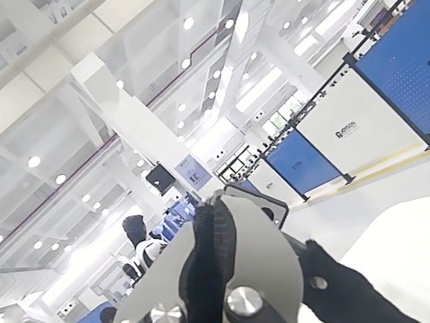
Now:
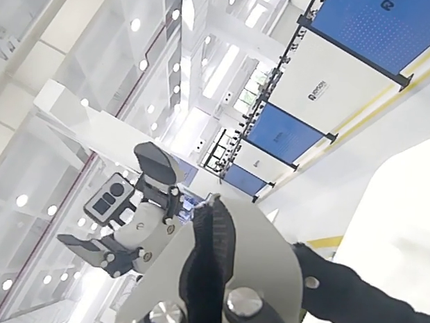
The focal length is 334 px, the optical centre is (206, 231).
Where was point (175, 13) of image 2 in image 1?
[229, 22]
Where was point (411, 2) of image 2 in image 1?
out of view
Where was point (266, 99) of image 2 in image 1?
[295, 126]
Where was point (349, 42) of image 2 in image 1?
[388, 91]
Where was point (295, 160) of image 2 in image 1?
[307, 192]
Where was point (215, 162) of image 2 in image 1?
[230, 174]
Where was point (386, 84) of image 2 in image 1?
[414, 140]
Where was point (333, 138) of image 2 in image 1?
[349, 180]
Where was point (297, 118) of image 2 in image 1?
[320, 151]
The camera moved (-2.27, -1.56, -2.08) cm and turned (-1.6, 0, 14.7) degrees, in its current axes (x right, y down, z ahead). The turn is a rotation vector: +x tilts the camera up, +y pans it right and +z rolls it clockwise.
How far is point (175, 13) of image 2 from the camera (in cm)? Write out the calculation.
Same point in image 1: (229, 22)
Lens distortion: too large to triangulate
Depth: about 631.5 cm
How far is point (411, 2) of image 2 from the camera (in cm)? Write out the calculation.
Same point in image 1: out of view, so can't triangulate
Depth: about 235.1 cm
